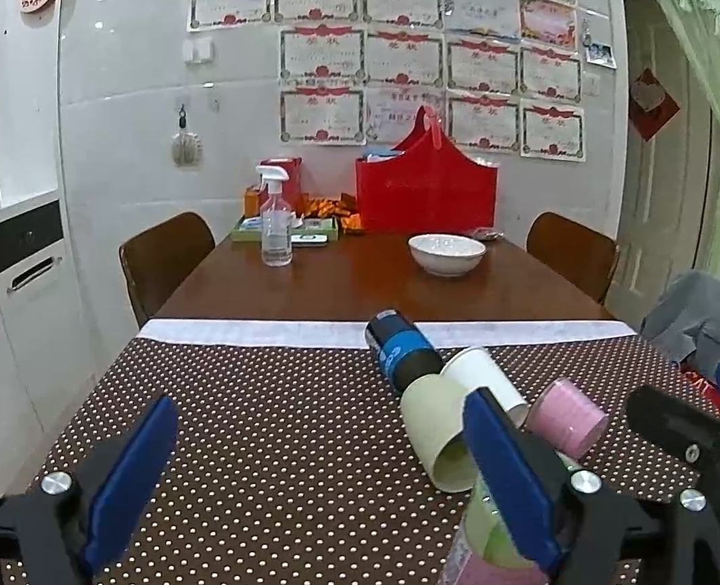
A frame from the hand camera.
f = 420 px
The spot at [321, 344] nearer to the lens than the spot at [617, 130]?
yes
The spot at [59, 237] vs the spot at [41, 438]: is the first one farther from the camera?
yes
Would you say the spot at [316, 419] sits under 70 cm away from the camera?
yes
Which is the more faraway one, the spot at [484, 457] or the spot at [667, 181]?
spot at [667, 181]
